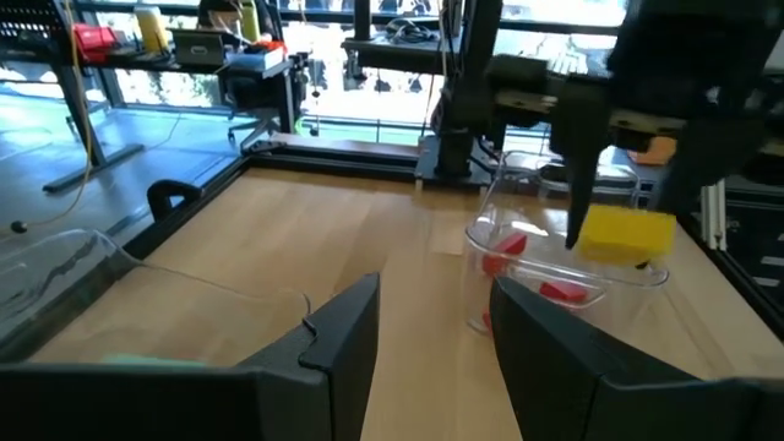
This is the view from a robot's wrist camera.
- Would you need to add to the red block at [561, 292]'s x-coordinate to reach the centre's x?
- no
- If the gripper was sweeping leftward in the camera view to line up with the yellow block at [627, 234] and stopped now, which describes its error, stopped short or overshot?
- overshot
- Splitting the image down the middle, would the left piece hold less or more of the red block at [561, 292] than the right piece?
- less
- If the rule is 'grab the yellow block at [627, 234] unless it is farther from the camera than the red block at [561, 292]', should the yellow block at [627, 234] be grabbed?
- yes
